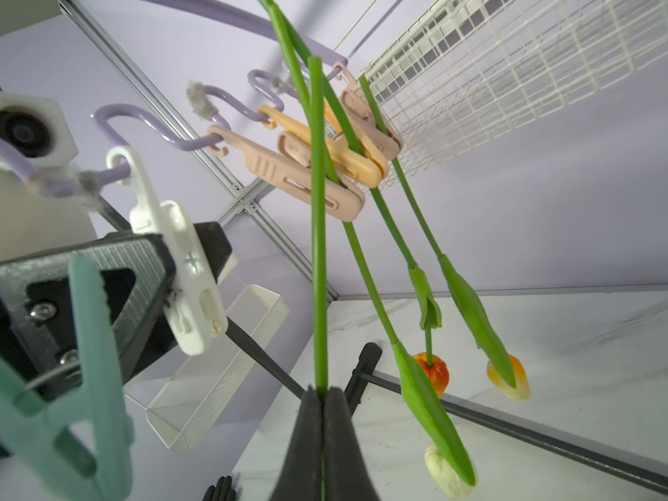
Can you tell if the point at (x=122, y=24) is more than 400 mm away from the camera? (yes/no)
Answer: Yes.
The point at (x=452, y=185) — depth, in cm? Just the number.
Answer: 43.3
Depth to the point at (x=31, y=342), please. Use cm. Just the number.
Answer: 10.4
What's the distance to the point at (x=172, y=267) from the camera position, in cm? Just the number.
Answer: 9.8
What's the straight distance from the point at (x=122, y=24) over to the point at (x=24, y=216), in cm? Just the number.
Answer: 68.0
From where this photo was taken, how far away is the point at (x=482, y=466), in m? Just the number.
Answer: 0.346
